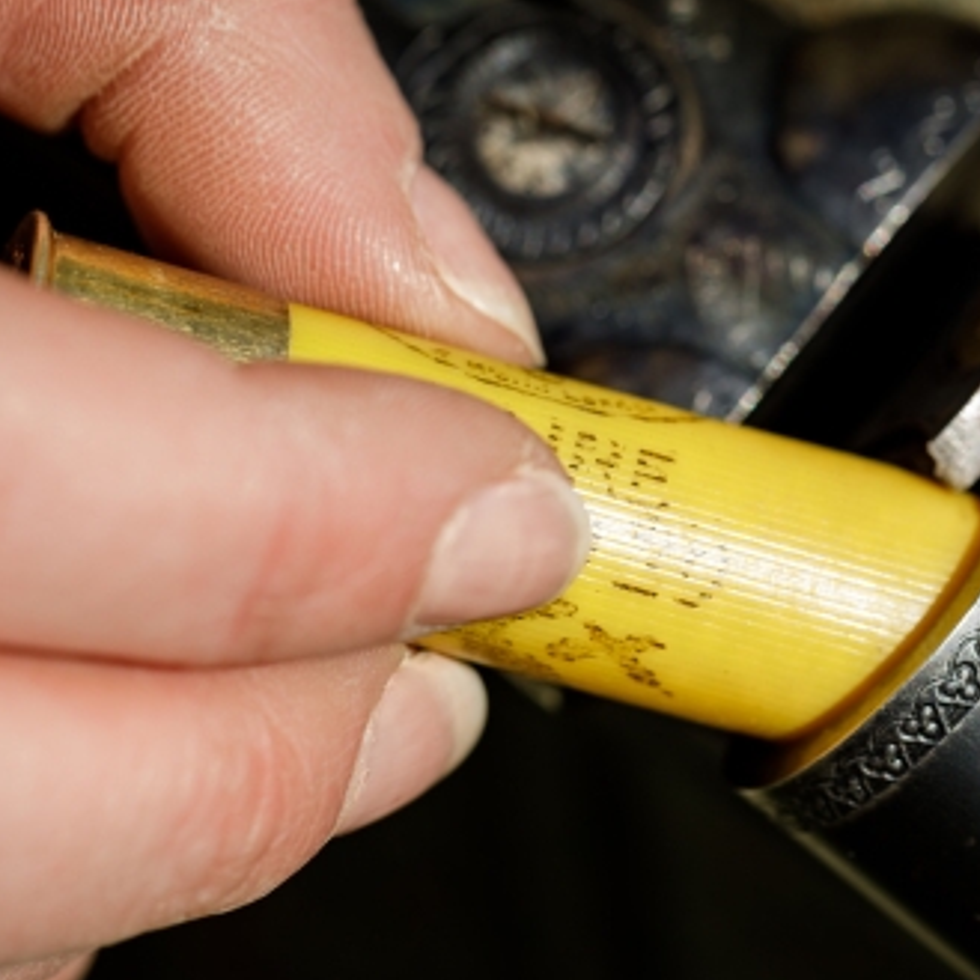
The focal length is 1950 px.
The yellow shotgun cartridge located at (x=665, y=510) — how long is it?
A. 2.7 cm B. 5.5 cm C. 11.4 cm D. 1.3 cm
B
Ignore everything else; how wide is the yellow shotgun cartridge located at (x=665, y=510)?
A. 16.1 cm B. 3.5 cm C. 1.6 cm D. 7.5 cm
C
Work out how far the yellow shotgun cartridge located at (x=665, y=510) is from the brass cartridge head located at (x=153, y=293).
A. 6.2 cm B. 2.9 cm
B
